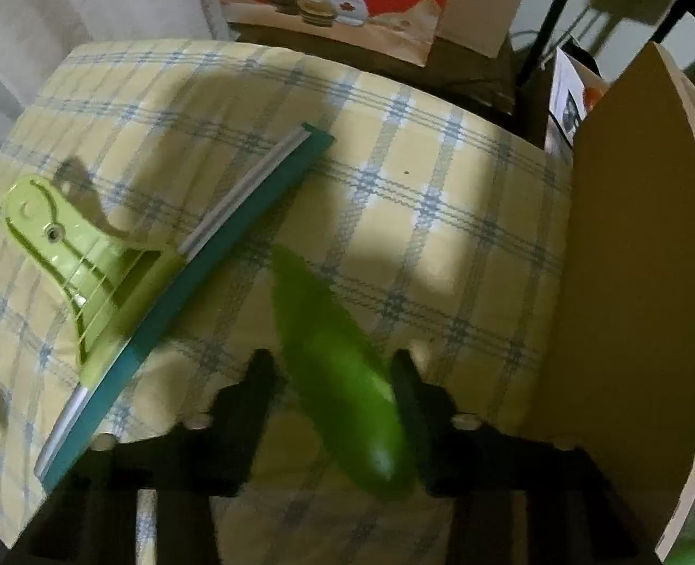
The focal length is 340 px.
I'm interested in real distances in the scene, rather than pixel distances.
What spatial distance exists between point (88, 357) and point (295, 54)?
19.4 cm

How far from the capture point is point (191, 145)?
14.5 cm

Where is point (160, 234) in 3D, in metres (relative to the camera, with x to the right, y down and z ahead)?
(-0.085, -0.022, 0.136)

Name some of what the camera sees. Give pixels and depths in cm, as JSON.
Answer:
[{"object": "green pod", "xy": [340, 375], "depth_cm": 12.6}]

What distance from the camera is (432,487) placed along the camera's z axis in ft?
0.225

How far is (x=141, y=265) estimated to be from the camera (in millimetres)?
127

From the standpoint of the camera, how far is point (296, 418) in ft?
0.407

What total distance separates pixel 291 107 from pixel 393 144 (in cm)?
5.6

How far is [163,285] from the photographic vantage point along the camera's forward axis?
0.124m

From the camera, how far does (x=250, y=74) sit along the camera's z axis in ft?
0.509

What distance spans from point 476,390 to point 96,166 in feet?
0.742

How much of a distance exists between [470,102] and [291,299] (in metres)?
0.407

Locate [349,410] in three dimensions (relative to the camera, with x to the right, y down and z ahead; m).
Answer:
(0.001, 0.050, 0.124)

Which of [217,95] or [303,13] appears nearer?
[217,95]

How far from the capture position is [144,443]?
0.069 m

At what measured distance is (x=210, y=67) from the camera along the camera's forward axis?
156mm

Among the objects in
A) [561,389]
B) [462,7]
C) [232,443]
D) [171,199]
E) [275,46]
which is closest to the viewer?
[232,443]

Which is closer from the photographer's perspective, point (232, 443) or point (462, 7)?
point (232, 443)
